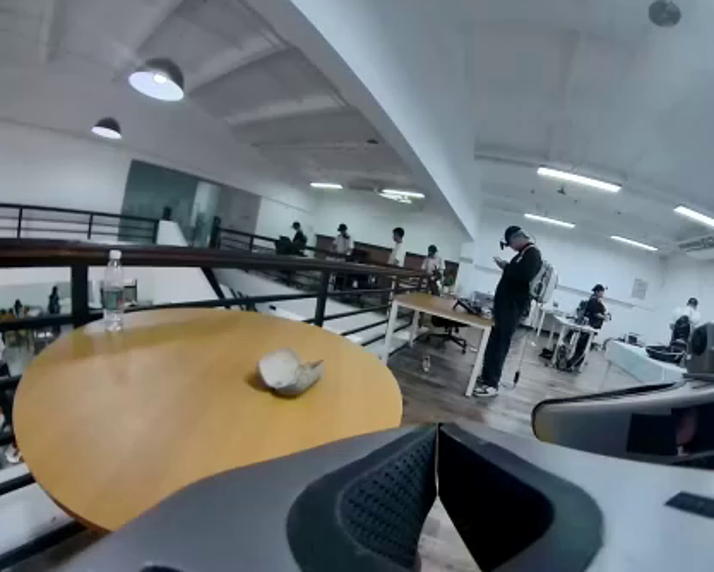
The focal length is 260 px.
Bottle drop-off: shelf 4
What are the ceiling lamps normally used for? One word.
Lighting

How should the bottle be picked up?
Grip it gently around the middle and keep it upright so it doesn't tip or get crushed.

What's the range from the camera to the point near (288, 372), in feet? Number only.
2

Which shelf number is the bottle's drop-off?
The bottle's drop-off is shelf 4.

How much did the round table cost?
Can't tell from the photo.

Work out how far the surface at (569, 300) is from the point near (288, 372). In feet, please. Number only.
21

